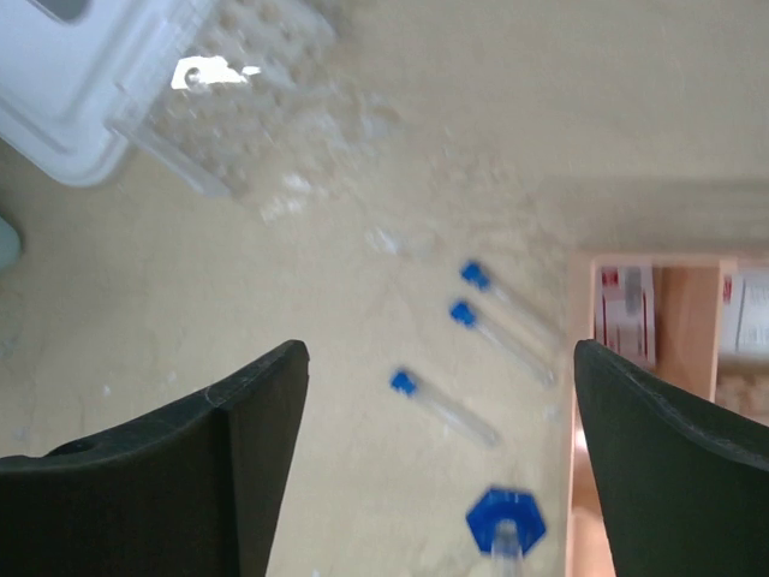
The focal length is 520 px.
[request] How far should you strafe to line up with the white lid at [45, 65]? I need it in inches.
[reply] From here, 10.4 in to the left.
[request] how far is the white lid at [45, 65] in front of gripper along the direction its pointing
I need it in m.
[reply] I'd say 0.252 m.
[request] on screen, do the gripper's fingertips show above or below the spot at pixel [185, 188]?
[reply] In the image, the gripper's fingertips are below the spot at pixel [185, 188].
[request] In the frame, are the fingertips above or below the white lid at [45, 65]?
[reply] The fingertips appear below the white lid at [45, 65] in the frame.
